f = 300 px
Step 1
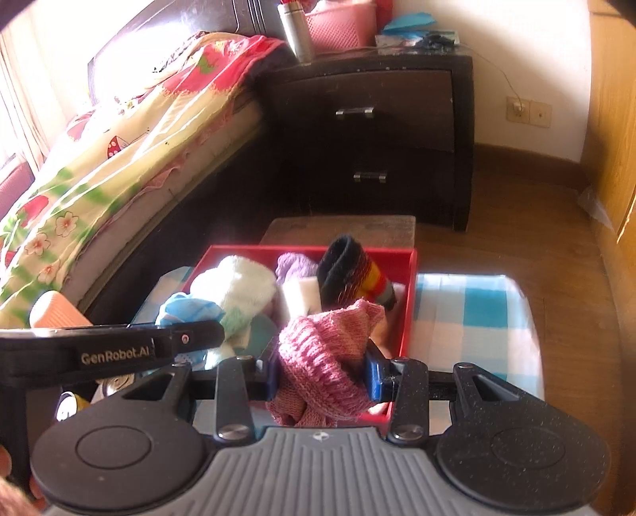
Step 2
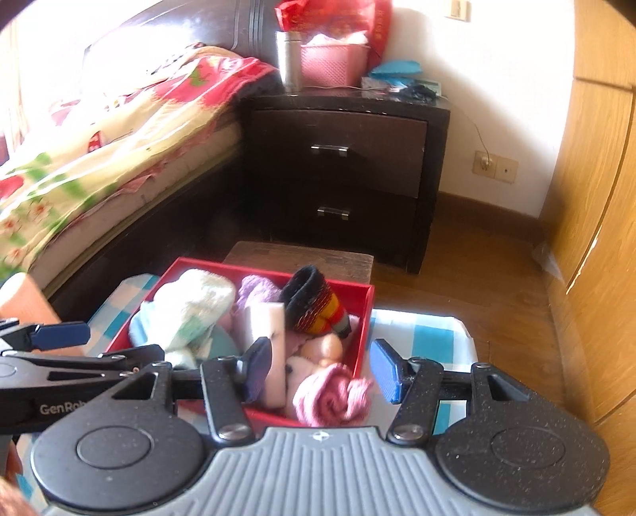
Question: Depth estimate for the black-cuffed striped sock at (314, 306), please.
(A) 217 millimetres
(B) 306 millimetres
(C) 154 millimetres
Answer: (B) 306 millimetres

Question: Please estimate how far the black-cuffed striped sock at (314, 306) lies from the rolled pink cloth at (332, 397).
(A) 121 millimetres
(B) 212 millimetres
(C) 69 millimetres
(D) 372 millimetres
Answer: (A) 121 millimetres

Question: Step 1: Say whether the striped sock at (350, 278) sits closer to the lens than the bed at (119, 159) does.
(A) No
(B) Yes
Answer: (B) Yes

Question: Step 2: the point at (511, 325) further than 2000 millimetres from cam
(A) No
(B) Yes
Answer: (A) No

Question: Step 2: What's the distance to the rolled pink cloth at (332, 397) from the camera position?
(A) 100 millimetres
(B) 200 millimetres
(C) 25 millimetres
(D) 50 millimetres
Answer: (B) 200 millimetres

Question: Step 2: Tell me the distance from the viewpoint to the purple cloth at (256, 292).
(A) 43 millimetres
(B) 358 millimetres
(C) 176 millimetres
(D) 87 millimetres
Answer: (B) 358 millimetres

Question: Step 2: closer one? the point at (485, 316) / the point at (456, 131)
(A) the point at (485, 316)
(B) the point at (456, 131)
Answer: (A) the point at (485, 316)

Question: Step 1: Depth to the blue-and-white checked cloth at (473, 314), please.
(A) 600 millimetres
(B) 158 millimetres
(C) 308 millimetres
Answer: (C) 308 millimetres

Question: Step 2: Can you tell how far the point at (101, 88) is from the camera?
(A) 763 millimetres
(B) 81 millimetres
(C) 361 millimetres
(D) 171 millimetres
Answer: (A) 763 millimetres

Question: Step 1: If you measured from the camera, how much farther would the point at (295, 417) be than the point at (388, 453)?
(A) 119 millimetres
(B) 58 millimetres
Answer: (B) 58 millimetres

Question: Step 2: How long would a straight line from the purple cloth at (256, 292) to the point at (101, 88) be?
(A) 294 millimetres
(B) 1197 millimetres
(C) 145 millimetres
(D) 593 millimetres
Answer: (B) 1197 millimetres

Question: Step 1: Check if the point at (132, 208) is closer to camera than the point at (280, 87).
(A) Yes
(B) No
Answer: (A) Yes

